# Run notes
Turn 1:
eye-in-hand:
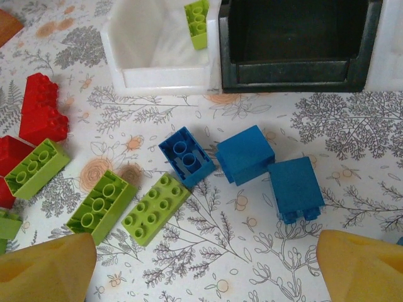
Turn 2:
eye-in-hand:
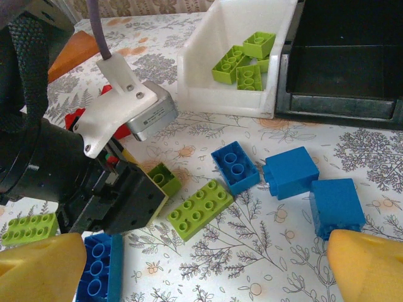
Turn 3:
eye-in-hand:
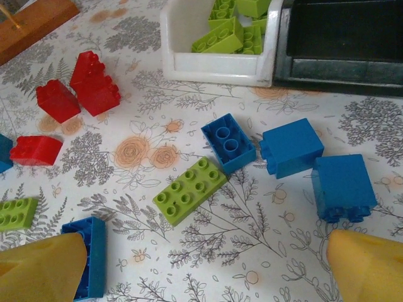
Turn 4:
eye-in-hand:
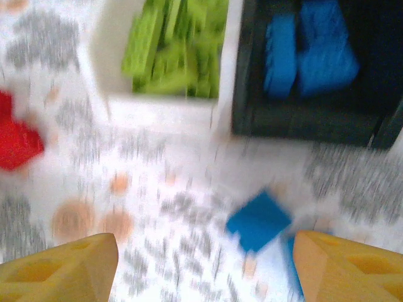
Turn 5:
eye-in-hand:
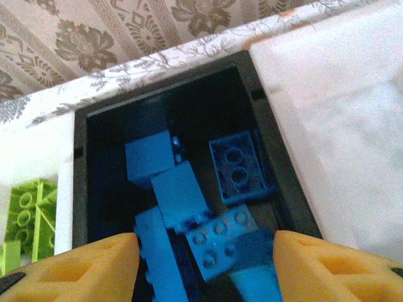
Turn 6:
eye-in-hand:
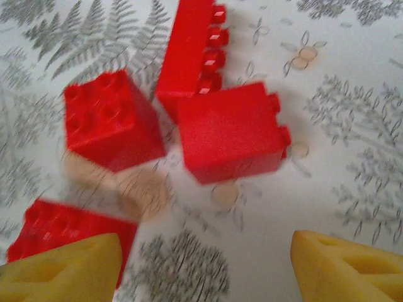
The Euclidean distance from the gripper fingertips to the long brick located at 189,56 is 3 inches.
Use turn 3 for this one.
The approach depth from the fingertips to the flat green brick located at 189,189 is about 5 inches.
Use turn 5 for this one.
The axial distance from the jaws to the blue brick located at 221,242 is 2 inches.
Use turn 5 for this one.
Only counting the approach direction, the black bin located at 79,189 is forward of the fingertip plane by 2 inches.
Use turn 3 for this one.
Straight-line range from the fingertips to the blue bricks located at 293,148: 5 inches.
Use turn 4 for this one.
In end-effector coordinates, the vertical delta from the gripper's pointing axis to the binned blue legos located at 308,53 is 2 inches up.
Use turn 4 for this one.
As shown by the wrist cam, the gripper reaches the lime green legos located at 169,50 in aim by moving up.
